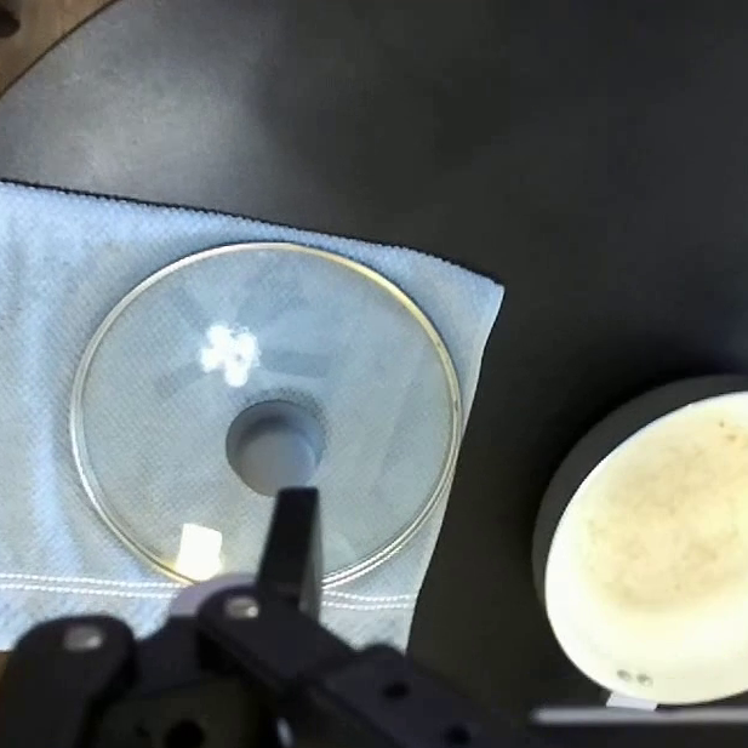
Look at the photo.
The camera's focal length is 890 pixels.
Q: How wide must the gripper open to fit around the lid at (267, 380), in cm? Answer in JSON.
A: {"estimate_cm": 26.4}
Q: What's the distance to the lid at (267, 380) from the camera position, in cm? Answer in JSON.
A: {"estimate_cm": 60.4}
